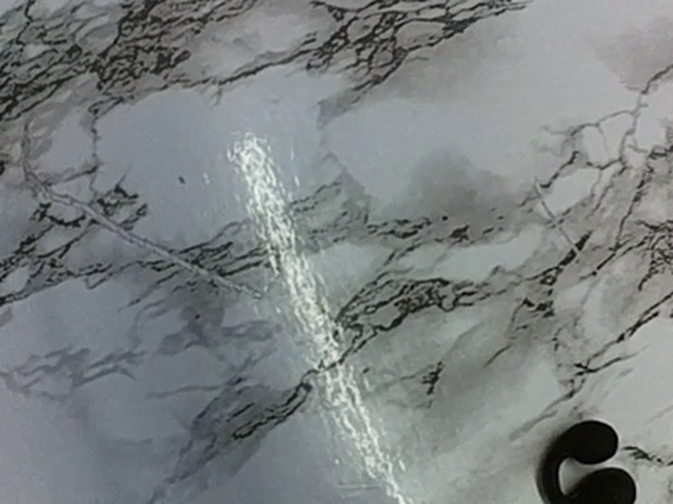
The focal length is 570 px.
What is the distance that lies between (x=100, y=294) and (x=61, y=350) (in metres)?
0.016

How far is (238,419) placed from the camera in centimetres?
12.4

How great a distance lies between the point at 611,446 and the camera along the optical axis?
122 mm

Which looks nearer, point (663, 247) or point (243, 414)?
point (243, 414)

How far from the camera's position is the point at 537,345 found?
0.135 meters

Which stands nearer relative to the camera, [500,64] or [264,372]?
[264,372]

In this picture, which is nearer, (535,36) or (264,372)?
(264,372)

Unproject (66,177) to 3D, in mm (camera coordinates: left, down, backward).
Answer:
(67, -19, -130)

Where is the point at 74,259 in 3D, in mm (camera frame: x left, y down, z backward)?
(63, 1, -127)

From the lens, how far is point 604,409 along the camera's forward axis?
13.3cm

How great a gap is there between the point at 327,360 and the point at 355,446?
21 mm

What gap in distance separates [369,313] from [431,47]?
0.244 ft

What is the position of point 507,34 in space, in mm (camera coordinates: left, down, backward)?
(-47, -64, -152)

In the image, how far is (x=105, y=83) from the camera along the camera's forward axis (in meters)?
0.136

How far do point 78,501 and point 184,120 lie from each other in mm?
94

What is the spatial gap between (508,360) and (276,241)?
6.3 cm

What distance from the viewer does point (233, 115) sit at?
138mm

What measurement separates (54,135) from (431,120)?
0.097m

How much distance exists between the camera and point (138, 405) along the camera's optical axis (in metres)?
0.122

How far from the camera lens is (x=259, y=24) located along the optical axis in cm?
14.4

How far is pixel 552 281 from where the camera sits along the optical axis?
139mm
